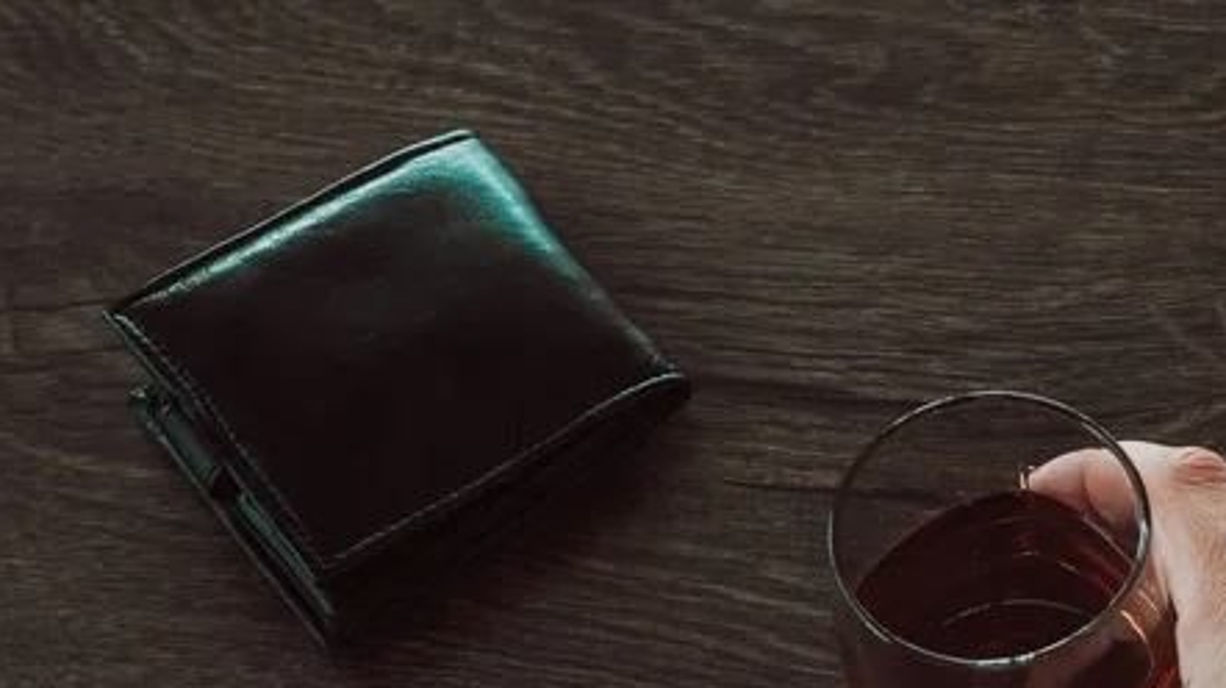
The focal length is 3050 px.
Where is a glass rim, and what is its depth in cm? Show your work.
Location: (969, 400)
Edge pixels: (825, 536), (1152, 520)
Size in the image = √((1152 − 825)² + (536 − 520)²) = 327 px
Actual size ≈ 7.6 cm
Distance from the camera = focal length × actual size ÷ size in the image = 3050 × 7.6 ÷ 327 = 70.9 cm
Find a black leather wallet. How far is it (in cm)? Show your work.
Location: (389, 375)
Edge pixels: (156, 436), (622, 314)
Size in the image = √((622 − 156)² + (436 − 314)²) = 482 px
Actual size ≈ 13.0 cm
Distance from the camera = focal length × actual size ÷ size in the image = 3050 × 13.0 ÷ 482 = 82.3 cm
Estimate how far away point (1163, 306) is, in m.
0.85
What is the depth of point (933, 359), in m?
0.85
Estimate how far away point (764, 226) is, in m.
0.88
